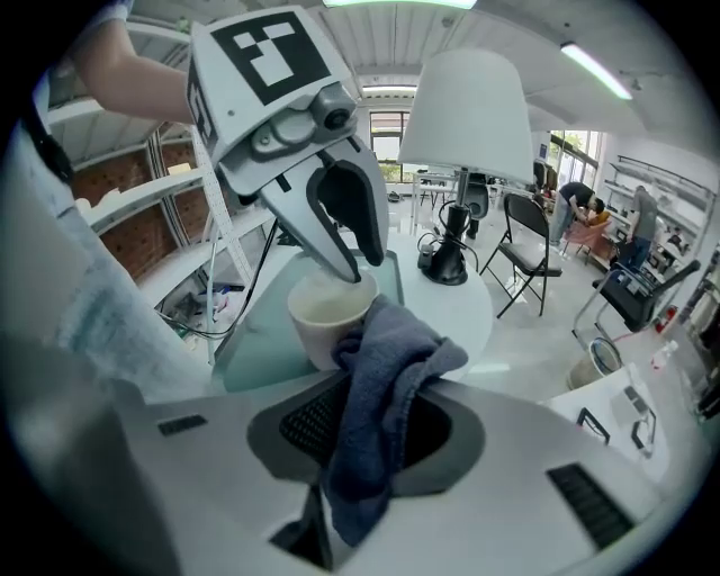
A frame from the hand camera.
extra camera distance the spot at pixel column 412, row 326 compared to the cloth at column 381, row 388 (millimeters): 25
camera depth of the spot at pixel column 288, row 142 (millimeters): 77
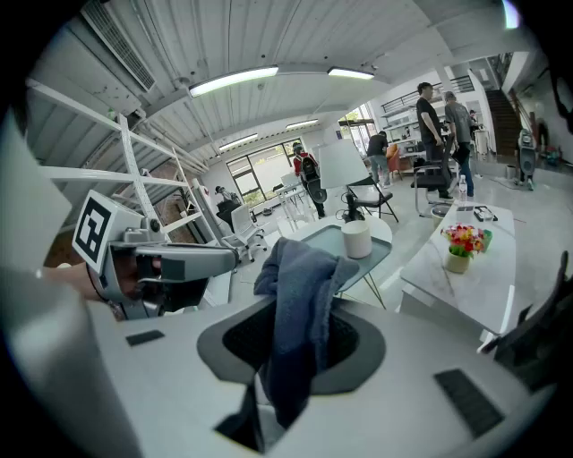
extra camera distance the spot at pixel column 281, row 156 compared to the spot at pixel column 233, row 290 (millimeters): 3311
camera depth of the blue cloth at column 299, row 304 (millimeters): 78
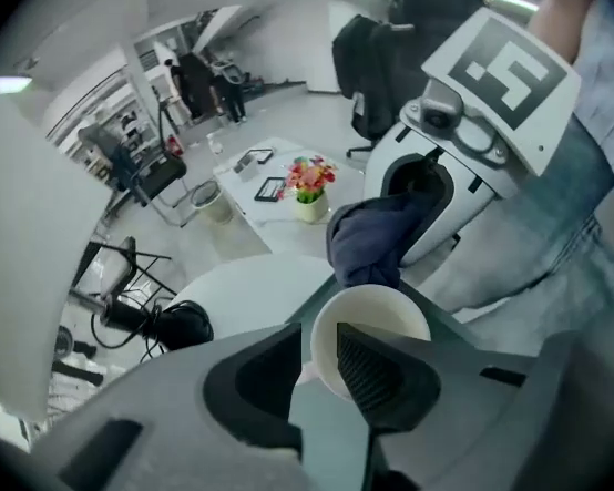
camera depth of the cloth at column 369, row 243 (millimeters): 112
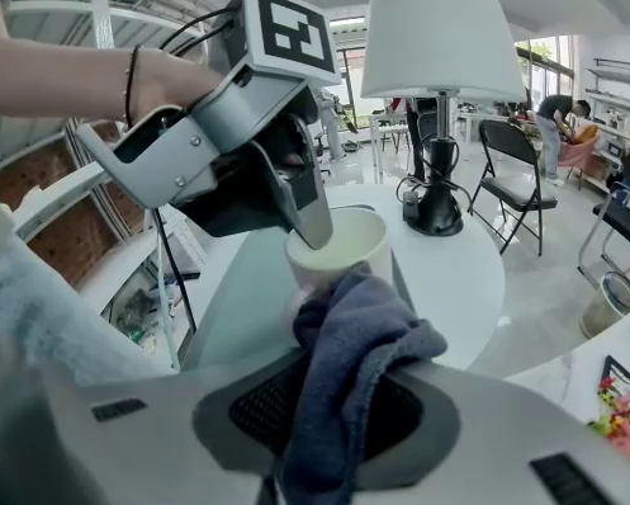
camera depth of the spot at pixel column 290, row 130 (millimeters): 107
